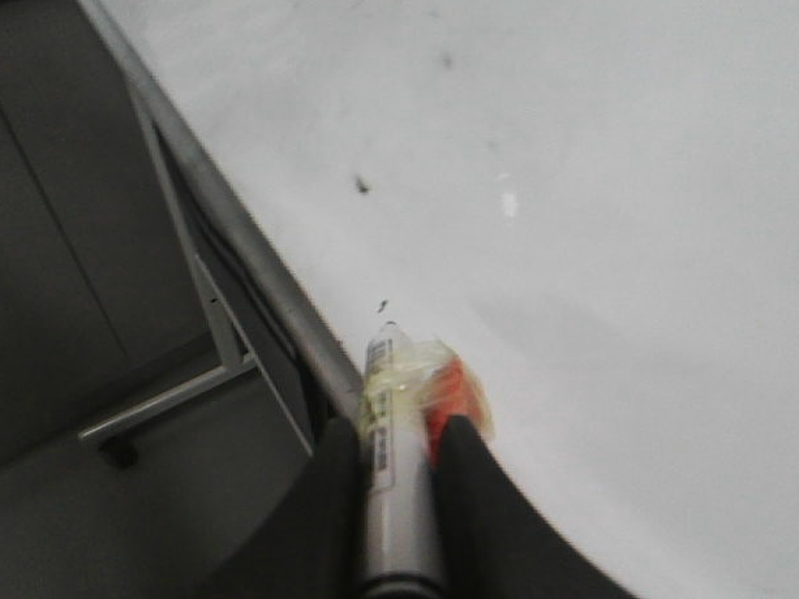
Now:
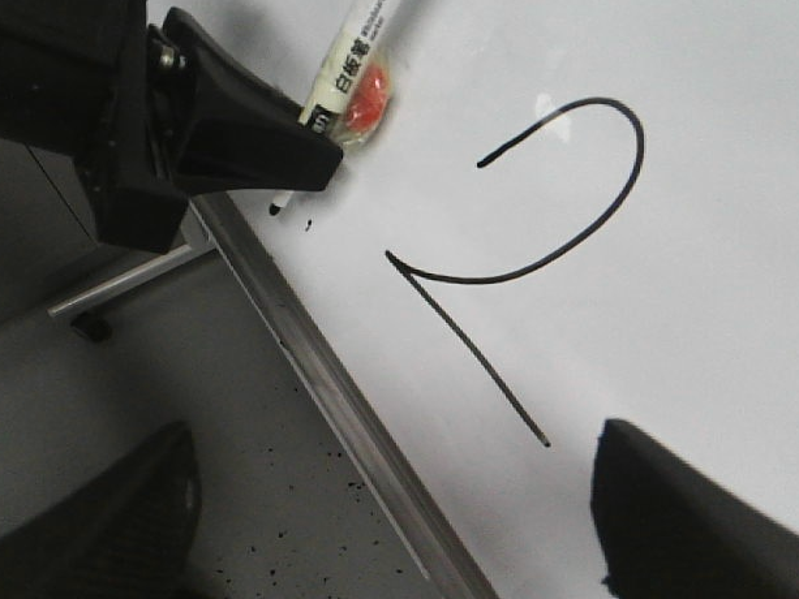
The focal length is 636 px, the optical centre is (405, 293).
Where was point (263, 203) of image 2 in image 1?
hidden
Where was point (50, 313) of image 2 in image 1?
[80, 437]
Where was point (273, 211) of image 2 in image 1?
hidden
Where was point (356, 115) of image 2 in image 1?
moved
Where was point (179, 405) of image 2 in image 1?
[202, 537]
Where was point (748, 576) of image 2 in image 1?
on the gripper
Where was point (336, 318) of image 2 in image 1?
hidden
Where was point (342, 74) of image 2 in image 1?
moved
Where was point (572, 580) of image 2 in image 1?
out of view
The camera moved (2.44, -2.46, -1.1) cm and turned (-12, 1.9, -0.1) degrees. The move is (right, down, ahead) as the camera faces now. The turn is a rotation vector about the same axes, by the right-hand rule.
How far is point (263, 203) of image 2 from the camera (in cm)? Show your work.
Match in image 1: hidden, so can't triangulate
Estimated depth ~ 32.2 cm
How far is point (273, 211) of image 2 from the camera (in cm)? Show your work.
Match in image 1: hidden, so can't triangulate
Estimated depth ~ 30.3 cm
